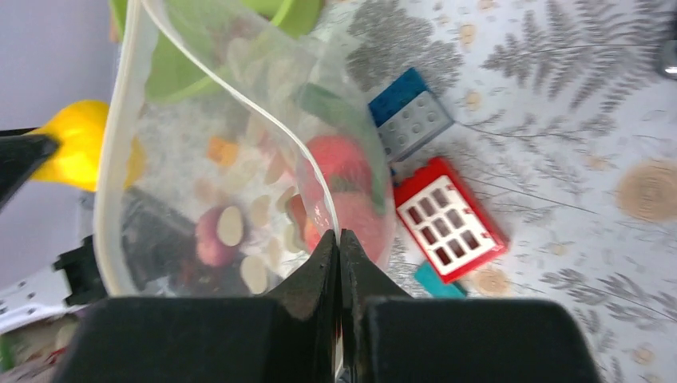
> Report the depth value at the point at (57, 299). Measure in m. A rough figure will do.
~0.40 m
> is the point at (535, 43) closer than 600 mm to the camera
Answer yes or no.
yes
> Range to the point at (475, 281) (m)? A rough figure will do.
~0.33 m
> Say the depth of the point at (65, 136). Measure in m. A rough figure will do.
~0.25 m
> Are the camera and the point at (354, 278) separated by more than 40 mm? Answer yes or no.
yes
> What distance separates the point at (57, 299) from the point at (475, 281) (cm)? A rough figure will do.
~47 cm
